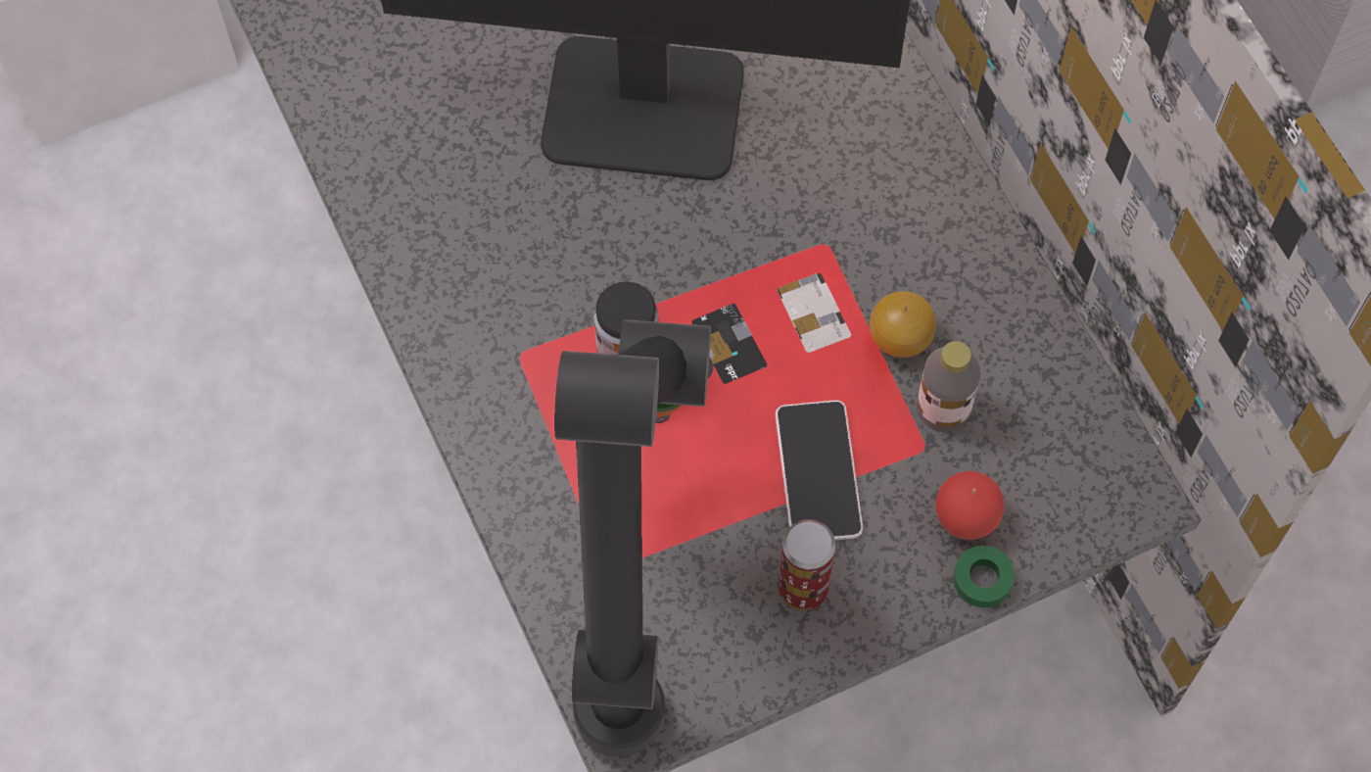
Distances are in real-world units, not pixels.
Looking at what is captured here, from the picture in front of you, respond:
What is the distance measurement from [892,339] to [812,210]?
211 mm

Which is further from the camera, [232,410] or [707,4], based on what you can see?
[232,410]

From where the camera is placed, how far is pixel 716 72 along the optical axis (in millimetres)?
2736

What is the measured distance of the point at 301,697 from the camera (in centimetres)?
334.7

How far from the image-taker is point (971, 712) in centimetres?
333.5

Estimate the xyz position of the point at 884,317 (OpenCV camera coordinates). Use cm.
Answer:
(21.5, -7.3, 254.7)

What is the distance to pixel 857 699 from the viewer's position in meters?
3.34

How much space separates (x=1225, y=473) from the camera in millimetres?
2747

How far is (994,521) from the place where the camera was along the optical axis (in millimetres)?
2463

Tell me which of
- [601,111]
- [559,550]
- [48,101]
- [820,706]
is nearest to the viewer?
[559,550]

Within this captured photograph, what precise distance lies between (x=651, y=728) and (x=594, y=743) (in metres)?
0.06

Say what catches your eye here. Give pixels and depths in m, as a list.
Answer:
- phone [819, 466]: 2.531 m
- bottle [948, 387]: 2.467 m

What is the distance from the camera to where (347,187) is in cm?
268.5

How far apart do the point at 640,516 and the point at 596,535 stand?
0.137 feet

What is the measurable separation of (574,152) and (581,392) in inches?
34.34

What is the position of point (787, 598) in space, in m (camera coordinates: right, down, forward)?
(0.106, 0.220, 2.452)

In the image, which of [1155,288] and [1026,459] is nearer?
[1026,459]

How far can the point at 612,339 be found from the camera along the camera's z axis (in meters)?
2.47
